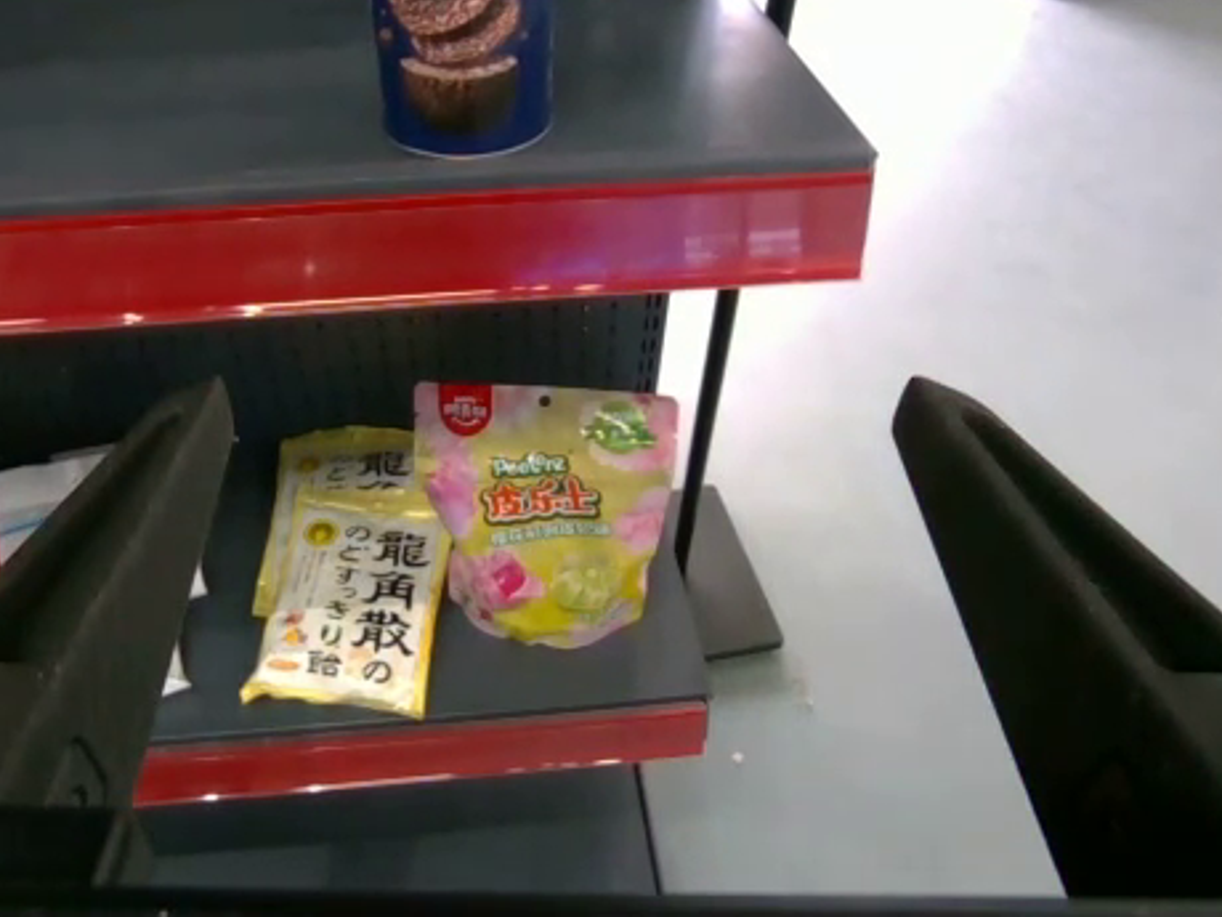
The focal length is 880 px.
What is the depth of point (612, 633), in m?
0.680
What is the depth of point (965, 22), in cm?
264.4
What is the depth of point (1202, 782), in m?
0.070
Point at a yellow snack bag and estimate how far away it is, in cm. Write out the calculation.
Position in the image: (354, 578)
Edges: (279, 589), (434, 613)
Size in the image = √((434 − 279)² + (613 − 589)²) = 157 px
True size ≈ 12.1 cm
Distance = focal length × true size / size in the image = 880 × 12.1 / 157 = 67.8 cm
